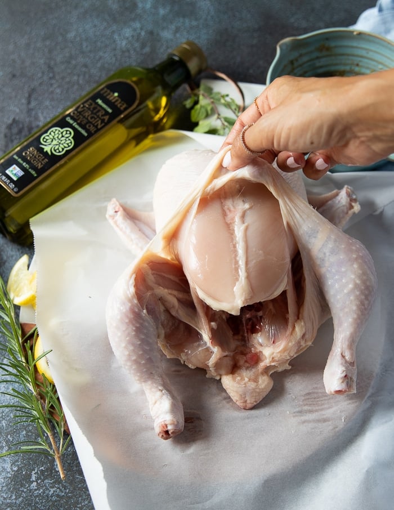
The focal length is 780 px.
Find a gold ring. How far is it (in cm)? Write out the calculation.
Pixel: (244, 142)
Opposite edges: (243, 127), (255, 155)
Apparent size = √((255 - 243)² + (155 - 127)²) = 30 px
Real size ≈ 2.1 cm
Depth = focal length · real size / apparent size = 780 · 2.1 / 30 = 54.6 cm
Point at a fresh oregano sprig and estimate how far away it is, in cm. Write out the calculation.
Pixel: (213, 108)
Opposite edges: (201, 83), (226, 134)
Apparent size = √((226 - 201)² + (134 - 83)²) = 57 px
Real size ≈ 5.5 cm
Depth = focal length · real size / apparent size = 780 · 5.5 / 57 = 75.3 cm
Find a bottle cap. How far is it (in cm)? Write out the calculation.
Pixel: (191, 57)
Opposite edges: (180, 44), (203, 70)
Apparent size = √((203 - 180)² + (70 - 44)²) = 35 px
Real size ≈ 3.3 cm
Depth = focal length · real size / apparent size = 780 · 3.3 / 35 = 73.5 cm
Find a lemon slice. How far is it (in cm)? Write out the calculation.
Pixel: (22, 283)
Opposite edges: (21, 256), (23, 305)
Apparent size = √((23 - 21)² + (305 - 256)²) = 49 px
Real size ≈ 4.3 cm
Depth = focal length · real size / apparent size = 780 · 4.3 / 49 = 68.4 cm
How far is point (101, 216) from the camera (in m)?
0.70
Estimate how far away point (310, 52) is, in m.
0.74
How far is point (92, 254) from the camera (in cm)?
67.8
